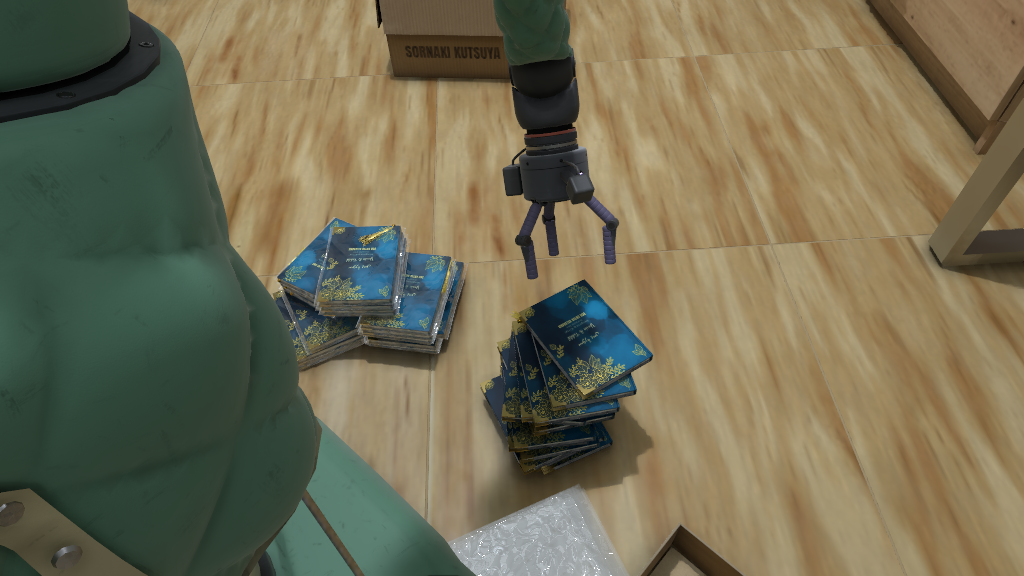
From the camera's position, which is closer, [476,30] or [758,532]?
[758,532]

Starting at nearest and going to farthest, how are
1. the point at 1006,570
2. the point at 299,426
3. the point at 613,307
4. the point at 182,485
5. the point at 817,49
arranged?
the point at 182,485, the point at 299,426, the point at 1006,570, the point at 613,307, the point at 817,49

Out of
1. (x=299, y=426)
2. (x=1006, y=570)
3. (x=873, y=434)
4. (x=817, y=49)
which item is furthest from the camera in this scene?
(x=817, y=49)

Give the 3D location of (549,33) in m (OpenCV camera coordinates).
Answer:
(0.038, -0.260, 0.677)

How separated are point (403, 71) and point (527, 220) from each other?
88.3 cm

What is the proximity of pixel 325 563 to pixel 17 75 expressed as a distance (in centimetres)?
56.5

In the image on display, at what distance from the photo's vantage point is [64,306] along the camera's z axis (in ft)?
0.705

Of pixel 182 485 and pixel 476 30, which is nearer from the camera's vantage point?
pixel 182 485

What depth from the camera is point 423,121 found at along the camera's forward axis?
56.31 inches

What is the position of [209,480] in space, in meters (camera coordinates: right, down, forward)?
(-0.132, 0.084, 0.289)

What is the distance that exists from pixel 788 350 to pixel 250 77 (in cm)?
131.0

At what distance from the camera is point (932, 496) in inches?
34.84

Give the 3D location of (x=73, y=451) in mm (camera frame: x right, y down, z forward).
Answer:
(-150, 56, 226)

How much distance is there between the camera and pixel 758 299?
43.32 inches

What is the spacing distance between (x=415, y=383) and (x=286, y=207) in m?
0.488

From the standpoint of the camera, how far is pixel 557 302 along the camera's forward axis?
0.898 m

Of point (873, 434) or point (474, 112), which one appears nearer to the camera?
point (873, 434)

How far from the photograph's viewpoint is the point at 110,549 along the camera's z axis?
25.5 cm

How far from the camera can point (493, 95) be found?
1.481m

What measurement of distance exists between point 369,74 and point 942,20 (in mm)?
1227

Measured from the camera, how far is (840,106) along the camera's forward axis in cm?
141.6

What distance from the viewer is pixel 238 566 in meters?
0.353

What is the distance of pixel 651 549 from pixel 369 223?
74.7cm
